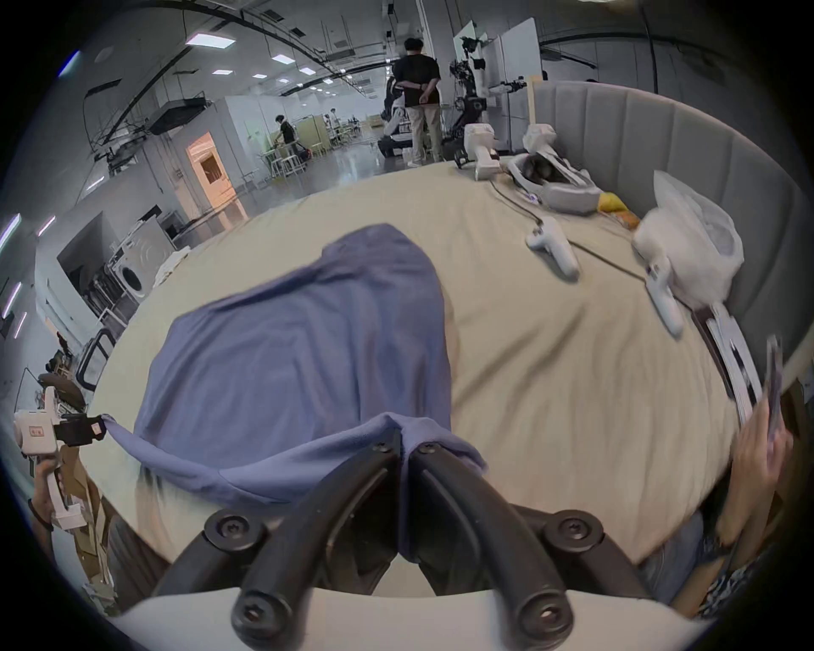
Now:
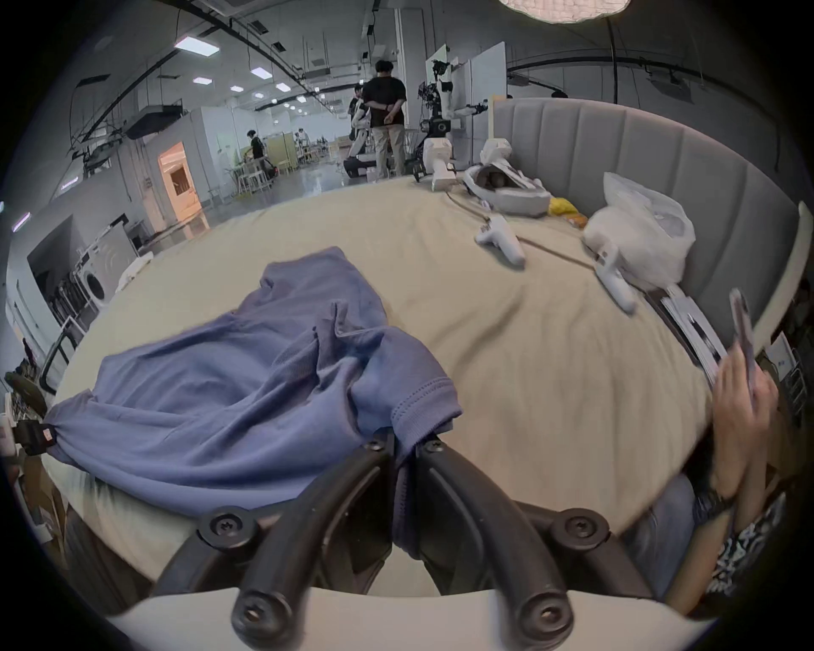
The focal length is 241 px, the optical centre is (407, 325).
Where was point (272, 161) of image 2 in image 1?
[304, 144]
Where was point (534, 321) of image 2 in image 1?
[586, 344]
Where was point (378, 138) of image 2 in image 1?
[414, 118]
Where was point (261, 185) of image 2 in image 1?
[294, 168]
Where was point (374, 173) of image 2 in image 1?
[410, 153]
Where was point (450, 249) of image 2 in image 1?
[501, 254]
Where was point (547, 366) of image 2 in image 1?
[594, 396]
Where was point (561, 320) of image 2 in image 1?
[611, 343]
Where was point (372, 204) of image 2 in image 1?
[414, 195]
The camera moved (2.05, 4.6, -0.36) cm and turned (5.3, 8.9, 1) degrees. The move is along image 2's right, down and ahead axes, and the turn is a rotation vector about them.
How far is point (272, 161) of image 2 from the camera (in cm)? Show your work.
Match in image 1: (304, 144)
Lens distortion: too large to triangulate
Depth ≈ 478.4 cm
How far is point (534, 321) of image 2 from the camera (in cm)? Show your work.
Match in image 1: (586, 344)
Lens distortion: too large to triangulate
Depth ≈ 26.0 cm
